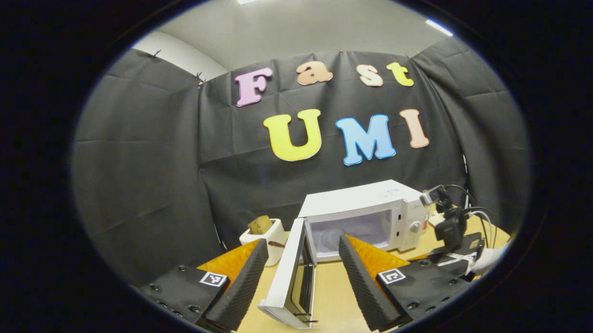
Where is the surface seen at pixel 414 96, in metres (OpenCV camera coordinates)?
(0.911, -0.629, 0.821)

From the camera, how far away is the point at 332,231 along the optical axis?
64.4 centimetres

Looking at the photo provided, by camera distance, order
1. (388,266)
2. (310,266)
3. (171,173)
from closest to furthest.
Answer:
(388,266), (310,266), (171,173)

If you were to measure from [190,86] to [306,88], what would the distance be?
908 mm

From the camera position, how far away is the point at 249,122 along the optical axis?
930mm

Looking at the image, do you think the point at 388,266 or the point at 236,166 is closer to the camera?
the point at 388,266

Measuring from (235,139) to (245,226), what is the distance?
63.5 cm

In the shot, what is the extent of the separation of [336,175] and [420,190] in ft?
2.035

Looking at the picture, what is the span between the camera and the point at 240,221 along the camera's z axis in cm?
89.1

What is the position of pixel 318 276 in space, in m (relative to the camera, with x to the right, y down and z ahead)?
(0.077, 0.455, 0.425)

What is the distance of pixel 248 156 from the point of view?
0.897 meters

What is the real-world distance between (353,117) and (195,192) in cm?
111.0

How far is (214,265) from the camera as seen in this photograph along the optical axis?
0.263ft

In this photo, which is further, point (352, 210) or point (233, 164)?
point (233, 164)

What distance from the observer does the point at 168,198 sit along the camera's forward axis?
1.968 feet

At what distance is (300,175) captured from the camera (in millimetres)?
888

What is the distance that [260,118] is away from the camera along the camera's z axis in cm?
93.1

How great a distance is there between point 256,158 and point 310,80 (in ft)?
2.391

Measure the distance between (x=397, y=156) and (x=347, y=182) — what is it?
39.0 cm

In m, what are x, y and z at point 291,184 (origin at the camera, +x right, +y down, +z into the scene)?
(-0.031, 0.119, 0.887)

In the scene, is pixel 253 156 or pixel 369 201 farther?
pixel 253 156

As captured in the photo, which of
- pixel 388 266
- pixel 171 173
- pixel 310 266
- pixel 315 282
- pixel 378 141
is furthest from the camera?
pixel 378 141

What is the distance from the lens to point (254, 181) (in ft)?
2.922
